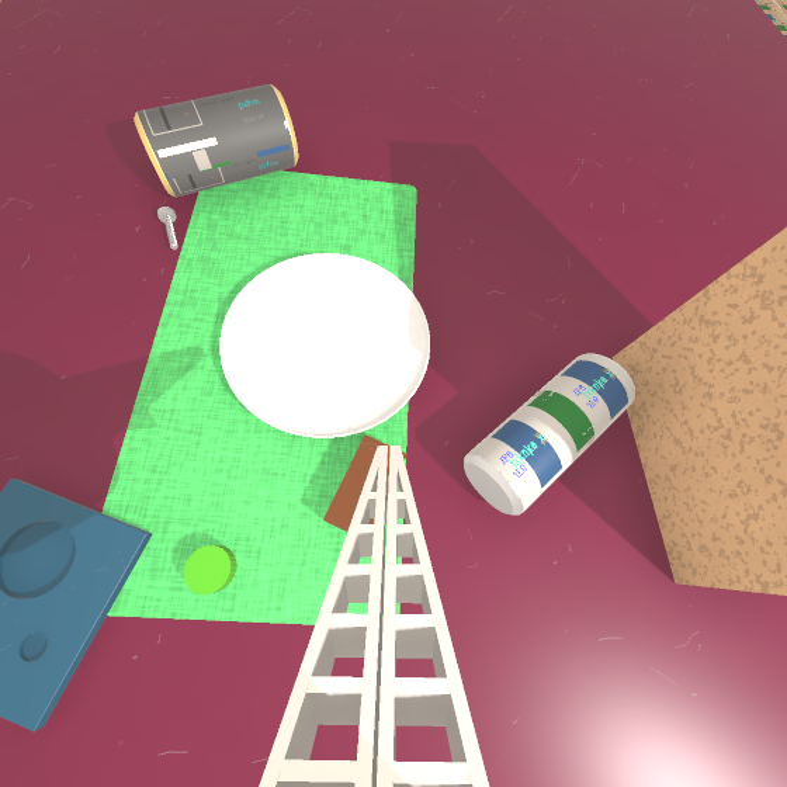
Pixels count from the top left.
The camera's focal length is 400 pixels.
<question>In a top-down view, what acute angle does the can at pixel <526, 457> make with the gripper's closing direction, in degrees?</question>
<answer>40 deg</answer>
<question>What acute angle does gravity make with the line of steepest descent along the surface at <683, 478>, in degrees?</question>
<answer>0 deg</answer>
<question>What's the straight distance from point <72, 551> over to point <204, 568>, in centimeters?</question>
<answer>9 cm</answer>
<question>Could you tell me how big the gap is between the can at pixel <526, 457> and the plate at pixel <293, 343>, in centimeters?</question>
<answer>6 cm</answer>
